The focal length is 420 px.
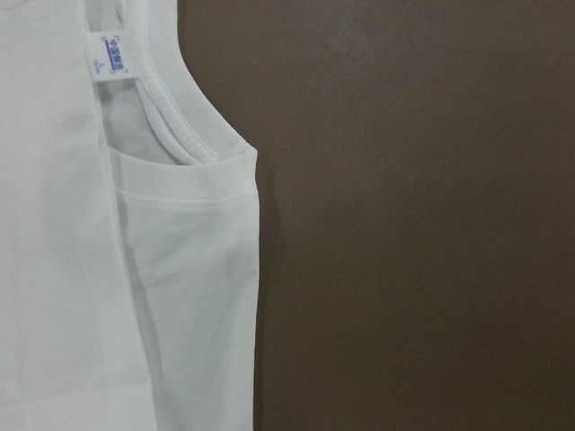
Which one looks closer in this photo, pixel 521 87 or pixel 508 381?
pixel 508 381

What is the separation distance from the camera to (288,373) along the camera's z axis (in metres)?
0.214

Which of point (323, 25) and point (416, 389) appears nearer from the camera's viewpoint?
point (416, 389)

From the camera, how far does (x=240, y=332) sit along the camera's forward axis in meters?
0.215

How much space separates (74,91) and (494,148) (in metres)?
0.242

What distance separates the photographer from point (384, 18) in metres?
0.252

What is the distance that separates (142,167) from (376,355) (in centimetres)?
16.2

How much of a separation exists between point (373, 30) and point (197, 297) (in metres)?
0.186

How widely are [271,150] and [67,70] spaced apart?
0.127 m

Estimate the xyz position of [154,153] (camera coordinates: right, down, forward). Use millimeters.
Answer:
(-76, -34, 234)

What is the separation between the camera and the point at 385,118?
24.0 centimetres

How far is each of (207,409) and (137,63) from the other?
0.196 metres

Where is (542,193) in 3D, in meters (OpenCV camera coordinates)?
(0.142, -0.012, 0.232)

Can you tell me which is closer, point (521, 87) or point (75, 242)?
point (75, 242)

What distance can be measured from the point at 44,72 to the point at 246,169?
5.16 inches

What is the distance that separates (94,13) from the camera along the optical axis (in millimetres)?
250

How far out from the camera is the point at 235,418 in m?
0.207

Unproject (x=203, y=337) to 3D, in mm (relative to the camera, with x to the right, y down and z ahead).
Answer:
(-44, 63, 214)

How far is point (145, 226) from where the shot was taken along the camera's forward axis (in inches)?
8.77

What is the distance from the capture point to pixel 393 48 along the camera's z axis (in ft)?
0.814

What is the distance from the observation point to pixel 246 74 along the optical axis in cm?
24.4
